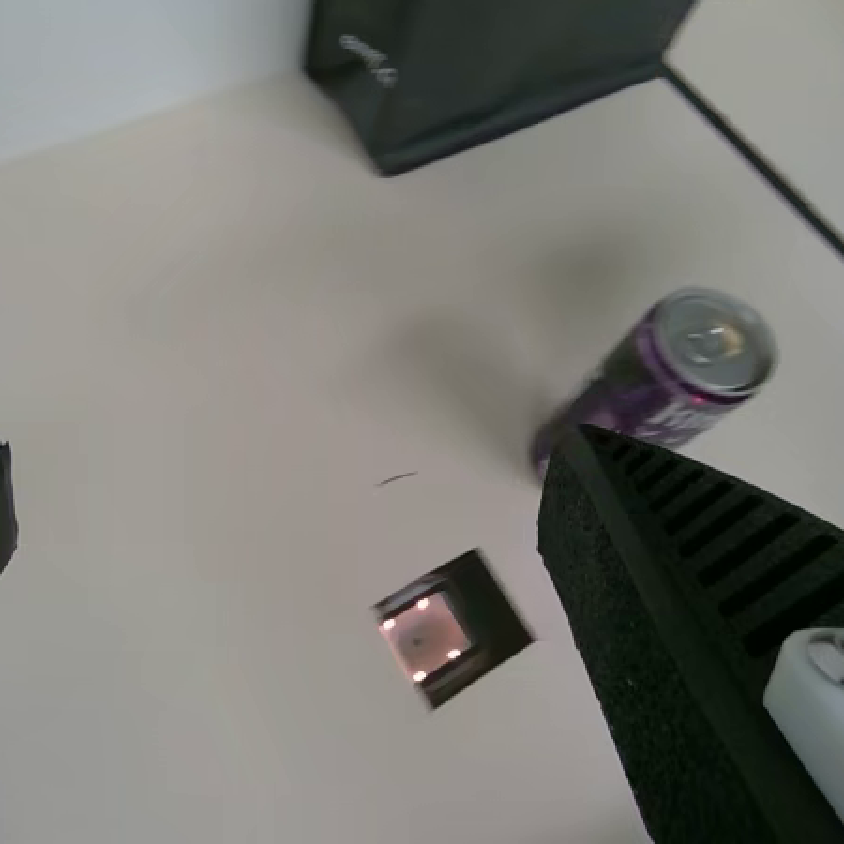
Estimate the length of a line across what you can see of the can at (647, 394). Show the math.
Actual size: about 5.8 cm
Endpoints: (615, 348), (683, 444)
Apparent size = sqrt((683 - 615)^2 + (444 - 348)^2) = 118 px
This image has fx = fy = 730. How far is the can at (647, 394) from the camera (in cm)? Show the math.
Distance = focal length * actual size / apparent size = 730 * 5.8 / 118 = 35.9 cm
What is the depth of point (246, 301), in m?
0.474
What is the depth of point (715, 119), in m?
0.608
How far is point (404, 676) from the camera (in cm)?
38.3
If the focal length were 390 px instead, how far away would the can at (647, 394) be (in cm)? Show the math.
Distance = focal length * actual size / apparent size = 390 * 5.8 / 118 = 19.2 cm
